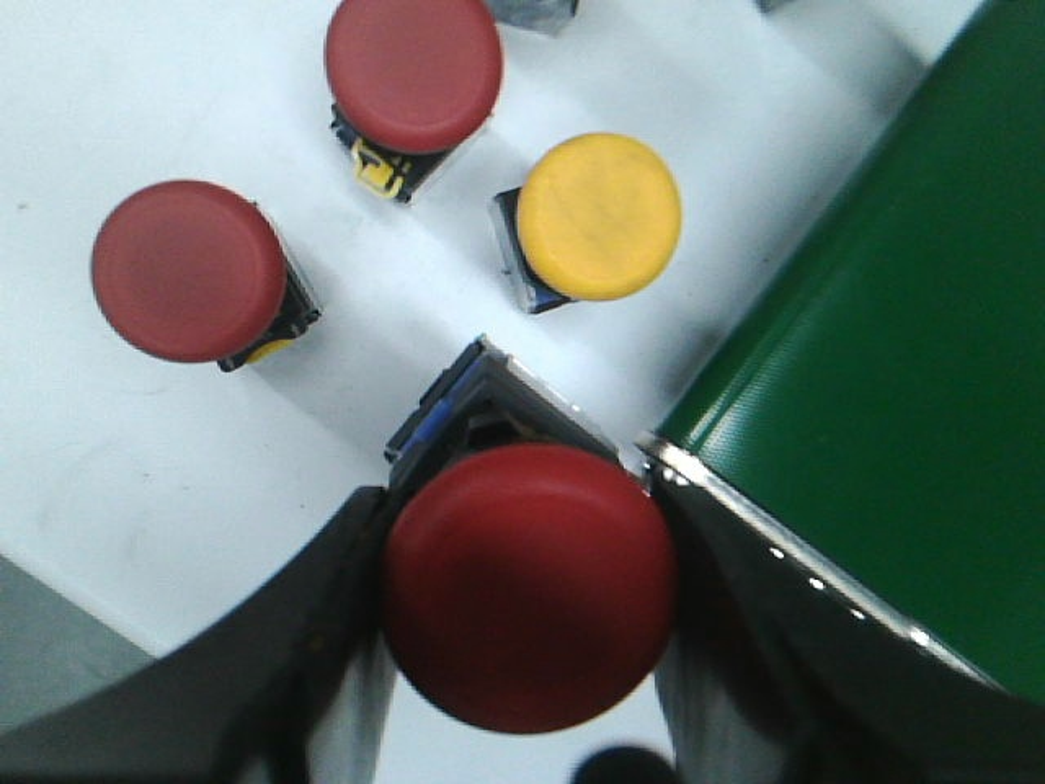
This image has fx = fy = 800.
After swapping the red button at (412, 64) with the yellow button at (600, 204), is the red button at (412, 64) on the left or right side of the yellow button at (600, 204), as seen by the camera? right
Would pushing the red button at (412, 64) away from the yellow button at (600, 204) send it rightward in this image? no
